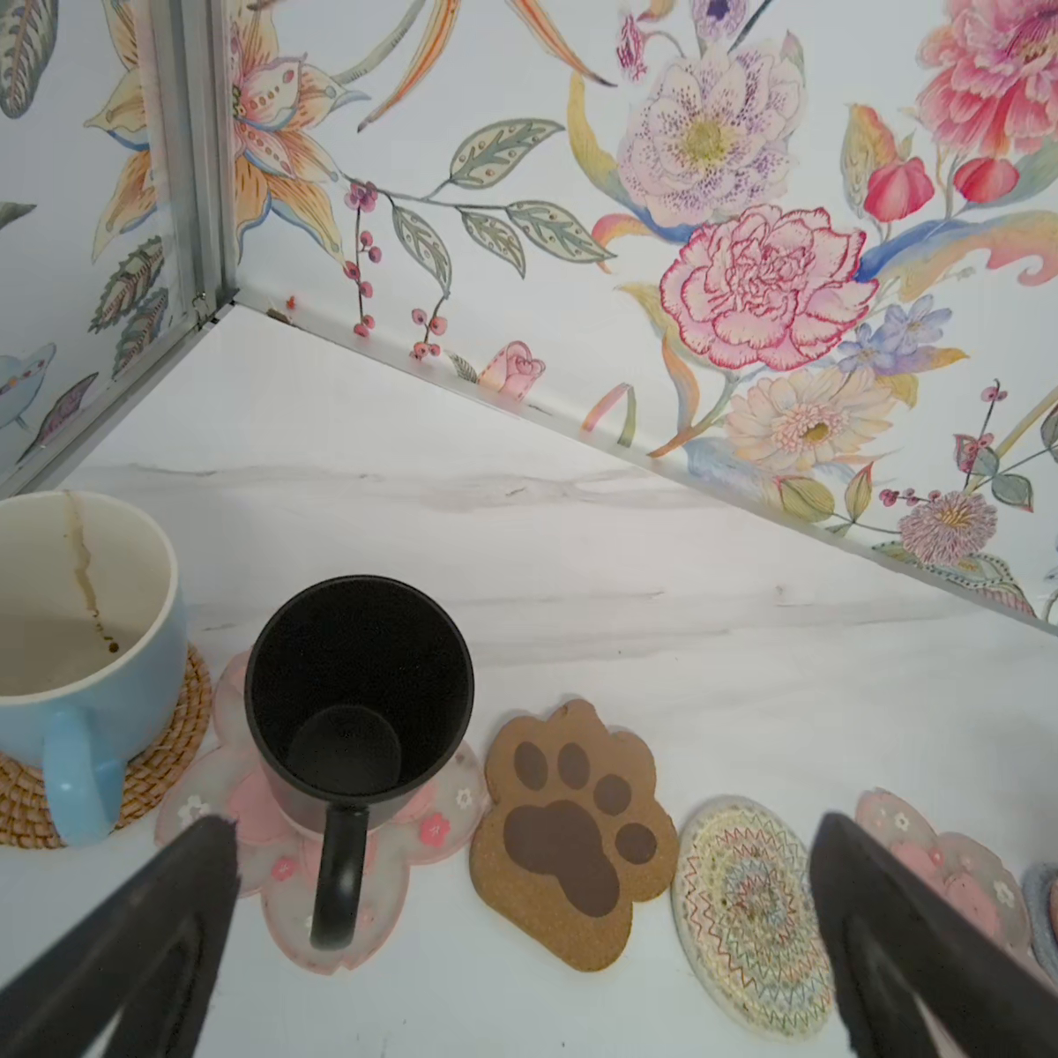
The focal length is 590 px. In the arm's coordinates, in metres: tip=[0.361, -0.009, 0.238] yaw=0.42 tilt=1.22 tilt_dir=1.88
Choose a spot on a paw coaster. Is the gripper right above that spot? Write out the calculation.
Paw coaster: pixel (576, 839)
Spot straight below the gripper: (358, 1010)
Gap right in the picture ≈ 0.103 m
Gap up in the picture ≈ 0.069 m
Picture right, in the arm's axes = (cos(yaw), sin(yaw)) = (cos(0.42), sin(0.42)) = (0.913, 0.408)
Picture up, in the arm's axes = (-sin(yaw), cos(yaw)) = (-0.408, 0.913)
Move = gap right × picture right + gap up × picture up = 0.103 × (0.913, 0.408) + 0.069 × (-0.408, 0.913) = (0.066, 0.105) m
Goal = tip + move = (0.361, -0.009) + (0.066, 0.105) = (0.427, 0.096) m
Length of the move = √(0.066² + 0.105²) = 0.124 m
Lined up (within 0.02 m)? 0.124 ≥ 0.02, so no
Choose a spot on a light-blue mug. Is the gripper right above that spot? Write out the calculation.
Light-blue mug: pixel (35, 614)
Spot straight below the gripper: (358, 1010)
Gap right in the picture ≈ -0.167 m
Gap up in the picture ≈ 0.123 m
Picture right, in the arm's axes = (cos(yaw), sin(yaw)) = (cos(0.42), sin(0.42)) = (0.913, 0.408)
Picture up, in the arm's axes = (-sin(yaw), cos(yaw)) = (-0.408, 0.913)
Move = gap right × picture right + gap up × picture up = -0.167 × (0.913, 0.408) + 0.123 × (-0.408, 0.913) = (-0.203, 0.044) m
Goal = tip + move = (0.361, -0.009) + (-0.203, 0.044) = (0.158, 0.035) m
Length of the move = √((-0.203)² + 0.044²) = 0.208 m
Lined up (within 0.02 m)? 0.208 ≥ 0.02, so no
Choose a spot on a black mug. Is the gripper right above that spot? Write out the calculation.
Black mug: pixel (359, 674)
Spot straight below the gripper: (358, 1010)
Gap right in the picture ≈ -0.025 m
Gap up in the picture ≈ 0.122 m
Picture right, in the arm's axes = (cos(yaw), sin(yaw)) = (cos(0.42), sin(0.42)) = (0.913, 0.408)
Picture up, in the arm's axes = (-sin(yaw), cos(yaw)) = (-0.408, 0.913)
Move = gap right × picture right + gap up × picture up = -0.025 × (0.913, 0.408) + 0.122 × (-0.408, 0.913) = (-0.073, 0.101) m
Goal = tip + move = (0.361, -0.009) + (-0.073, 0.101) = (0.288, 0.092) m
Length of the move = √((-0.073)² + 0.101²) = 0.125 m
Lined up (within 0.02 m)? 0.125 ≥ 0.02, so no
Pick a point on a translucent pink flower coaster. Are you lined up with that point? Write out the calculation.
Translucent pink flower coaster: pixel (224, 784)
Spot straight below the gripper: (358, 1010)
Gap right in the picture ≈ -0.078 m
Gap up in the picture ≈ 0.080 m
Picture right, in the arm's axes = (cos(yaw), sin(yaw)) = (cos(0.42), sin(0.42)) = (0.913, 0.408)
Picture up, in the arm's axes = (-sin(yaw), cos(yaw)) = (-0.408, 0.913)
Move = gap right × picture right + gap up × picture up = -0.078 × (0.913, 0.408) + 0.080 × (-0.408, 0.913) = (-0.104, 0.041) m
Goal = tip + move = (0.361, -0.009) + (-0.104, 0.041) = (0.257, 0.032) m
Length of the move = √((-0.104)² + 0.041²) = 0.112 m
Lined up (within 0.02 m)? 0.112 ≥ 0.02, so no
